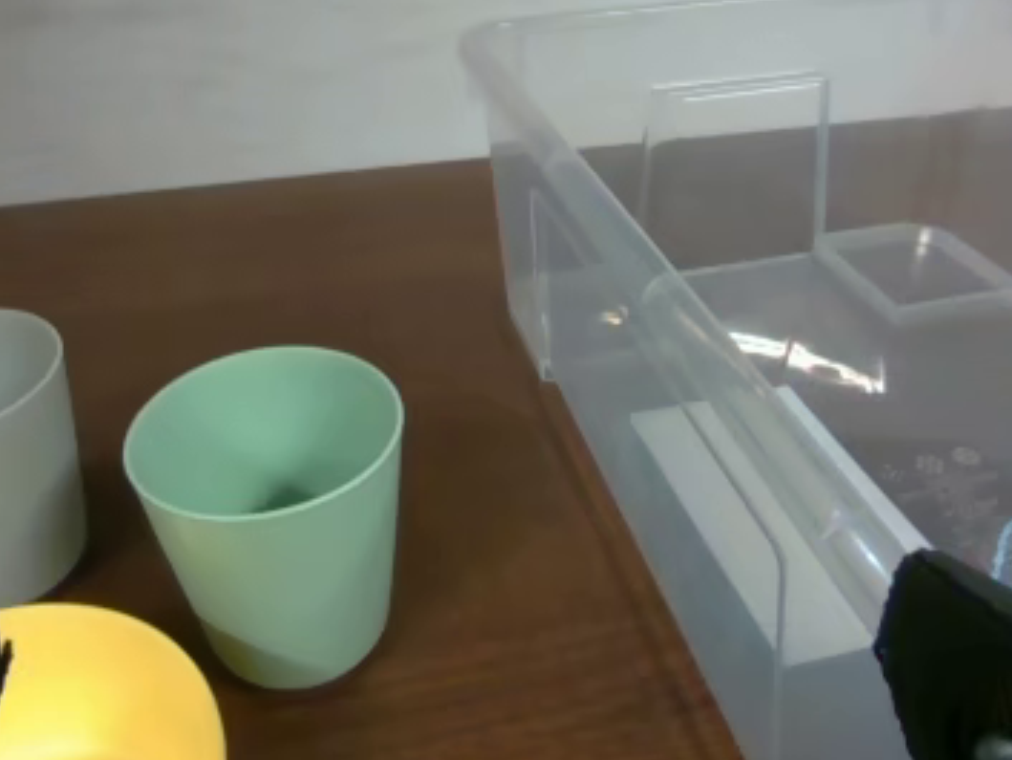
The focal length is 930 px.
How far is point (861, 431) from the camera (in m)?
0.374
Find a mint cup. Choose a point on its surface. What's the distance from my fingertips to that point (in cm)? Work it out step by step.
Where the fingertips would meet: at (440, 608), depth: about 9.5 cm
Mint cup: at (265, 437), depth: about 30.7 cm
Ahead = object depth - fingertip depth = 30.7 - 9.5 = 21.2 cm
Right of the fingertips: about -6.0 cm
Down from the fingertips: about 1.9 cm
Distance = sqrt(ahead^2 + right^2 + down^2) = sqrt(21.2^2 + (-6.0)^2 + 1.9^2) = 22.1 cm
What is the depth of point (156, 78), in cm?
58.9
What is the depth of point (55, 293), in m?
0.509
